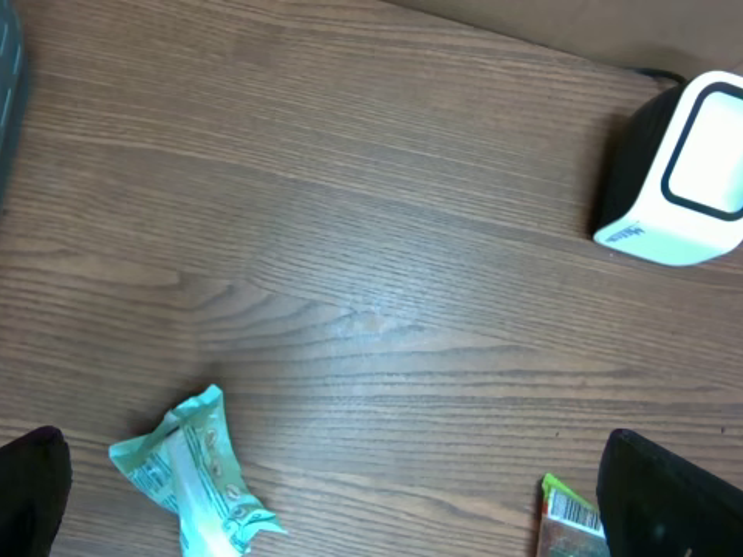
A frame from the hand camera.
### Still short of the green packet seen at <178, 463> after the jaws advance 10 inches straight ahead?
No.

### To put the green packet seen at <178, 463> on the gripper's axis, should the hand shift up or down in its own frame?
Down.

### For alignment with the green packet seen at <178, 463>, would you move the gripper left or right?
left

